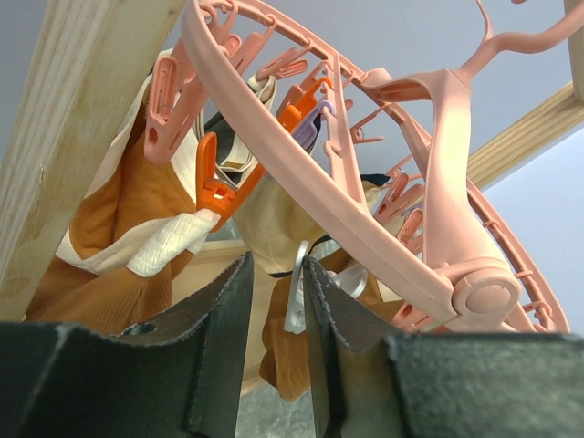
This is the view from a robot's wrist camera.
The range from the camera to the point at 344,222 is 5.2 in.
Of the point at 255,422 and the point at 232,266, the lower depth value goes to the point at 232,266.
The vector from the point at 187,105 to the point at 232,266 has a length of 4.1 in.
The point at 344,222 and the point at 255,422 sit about 19.3 in from each other.
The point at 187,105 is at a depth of 7.4 in.
